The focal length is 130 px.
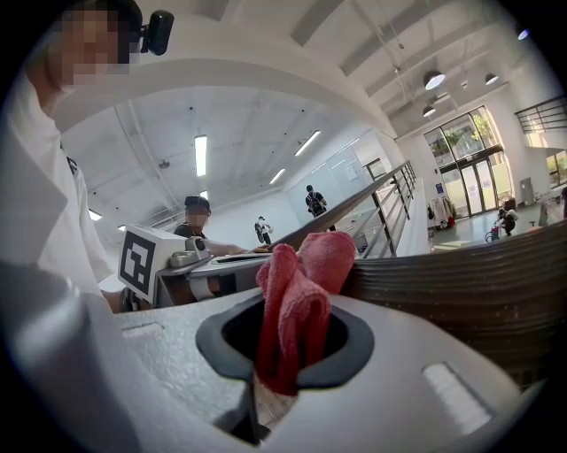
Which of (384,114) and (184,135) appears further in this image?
(384,114)

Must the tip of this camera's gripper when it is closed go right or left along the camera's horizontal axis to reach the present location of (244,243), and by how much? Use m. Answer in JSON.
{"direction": "left", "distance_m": 1.729}

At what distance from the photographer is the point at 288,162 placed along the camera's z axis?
18.949ft

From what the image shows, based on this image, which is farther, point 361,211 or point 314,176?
point 314,176

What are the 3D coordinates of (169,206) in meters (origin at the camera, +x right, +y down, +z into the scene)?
(-3.986, -0.508, 3.606)

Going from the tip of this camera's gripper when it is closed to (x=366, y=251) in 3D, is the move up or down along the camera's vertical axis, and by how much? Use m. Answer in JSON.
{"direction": "down", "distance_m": 0.168}

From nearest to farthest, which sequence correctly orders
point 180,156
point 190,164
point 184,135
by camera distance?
1. point 184,135
2. point 180,156
3. point 190,164

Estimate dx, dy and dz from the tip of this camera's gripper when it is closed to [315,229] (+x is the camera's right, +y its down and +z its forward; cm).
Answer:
(13.6, -1.6, 51.8)

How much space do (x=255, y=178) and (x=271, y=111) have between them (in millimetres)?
3185

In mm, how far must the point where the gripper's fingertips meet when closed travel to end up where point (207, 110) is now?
3233

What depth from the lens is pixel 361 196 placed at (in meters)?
0.953

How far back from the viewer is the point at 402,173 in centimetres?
250.6

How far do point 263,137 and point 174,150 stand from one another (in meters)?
2.505

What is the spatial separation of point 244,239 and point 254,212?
117.9 cm

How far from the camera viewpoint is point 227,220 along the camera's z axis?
491.9 cm

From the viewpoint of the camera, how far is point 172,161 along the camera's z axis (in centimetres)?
248.6

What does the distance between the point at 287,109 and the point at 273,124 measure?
1.930 ft

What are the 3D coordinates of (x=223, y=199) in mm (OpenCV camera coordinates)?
(-2580, -886, 4976)

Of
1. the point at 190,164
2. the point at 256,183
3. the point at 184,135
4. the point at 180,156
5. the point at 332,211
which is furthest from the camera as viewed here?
the point at 256,183

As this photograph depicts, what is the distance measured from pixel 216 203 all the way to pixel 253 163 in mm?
2132

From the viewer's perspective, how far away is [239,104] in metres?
2.180

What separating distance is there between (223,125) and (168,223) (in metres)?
3.850

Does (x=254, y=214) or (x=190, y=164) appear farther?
(x=254, y=214)

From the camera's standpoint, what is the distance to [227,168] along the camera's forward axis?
424.8cm

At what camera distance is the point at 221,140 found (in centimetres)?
292.0

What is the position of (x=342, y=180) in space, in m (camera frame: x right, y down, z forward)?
(1.927, -1.497, 4.493)

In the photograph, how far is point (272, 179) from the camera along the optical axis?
5.729m
